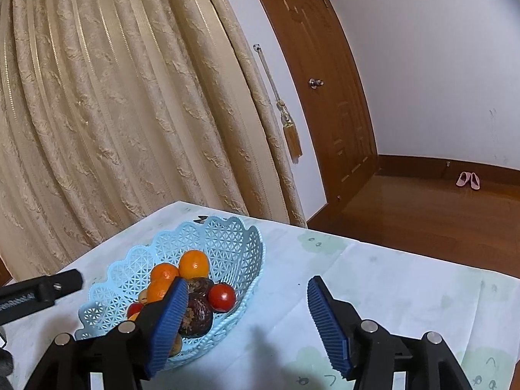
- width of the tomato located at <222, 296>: 3cm
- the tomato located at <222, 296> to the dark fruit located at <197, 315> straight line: 3cm
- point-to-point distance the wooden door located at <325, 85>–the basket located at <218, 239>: 163cm
